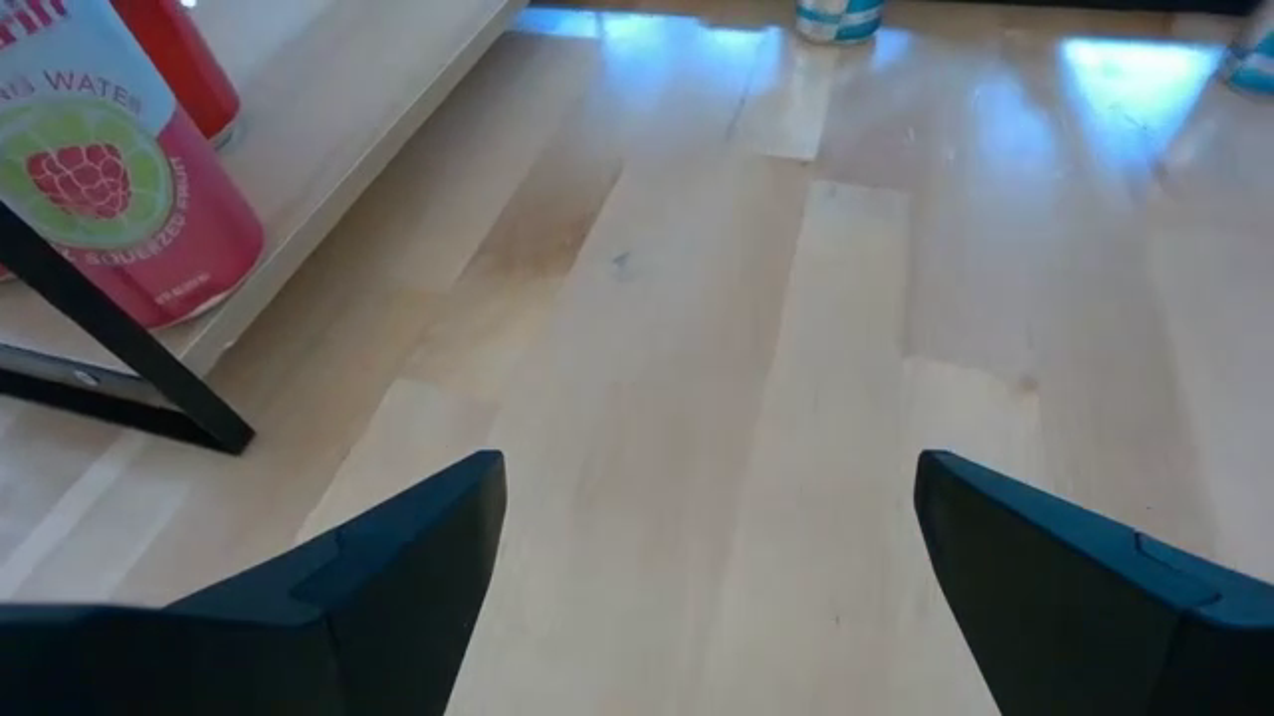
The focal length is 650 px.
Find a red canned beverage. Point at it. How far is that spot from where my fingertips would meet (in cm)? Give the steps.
Where the fingertips would meet: pixel (702, 477), depth ≈ 11.0 cm
Red canned beverage: pixel (116, 185), depth ≈ 17.2 cm
Ahead = object depth - fingertip depth = 17.2 - 11.0 = 6.2 cm
Right of the fingertips ≈ -15.2 cm
Down from the fingertips ≈ -6.7 cm
Total distance = √(ahead² + right² + down²) = √(6.2² + (-15.2)² + (-6.7)²) = 17.7 cm
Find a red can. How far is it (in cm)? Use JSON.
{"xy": [219, 96], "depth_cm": 27.4}
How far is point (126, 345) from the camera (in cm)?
18.6
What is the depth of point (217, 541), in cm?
21.4
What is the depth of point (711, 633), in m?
0.18
